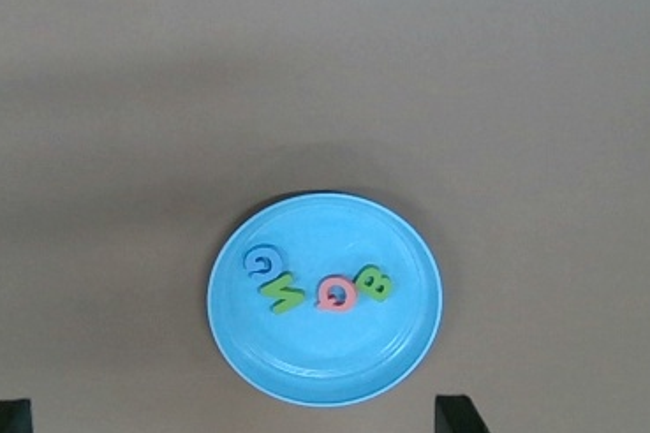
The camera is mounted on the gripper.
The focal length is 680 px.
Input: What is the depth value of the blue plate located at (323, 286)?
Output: approximately 59.0 cm
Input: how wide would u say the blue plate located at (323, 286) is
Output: approximately 19.8 cm
